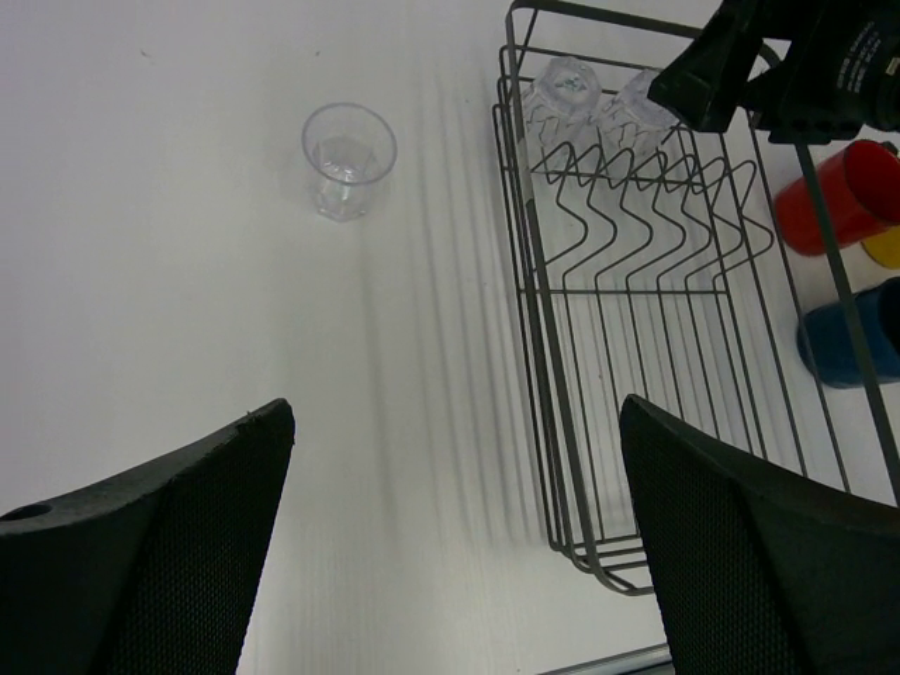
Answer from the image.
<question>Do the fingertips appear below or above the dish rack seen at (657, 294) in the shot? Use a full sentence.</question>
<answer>In the shot, the fingertips are below the dish rack seen at (657, 294).</answer>
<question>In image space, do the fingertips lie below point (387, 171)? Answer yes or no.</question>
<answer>Yes.</answer>
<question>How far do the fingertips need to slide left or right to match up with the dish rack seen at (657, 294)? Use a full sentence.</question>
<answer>For the fingers to line up with the dish rack, the hand should shift 18.0 cm to the right.</answer>
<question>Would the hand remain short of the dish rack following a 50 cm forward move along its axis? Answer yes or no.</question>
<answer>no</answer>
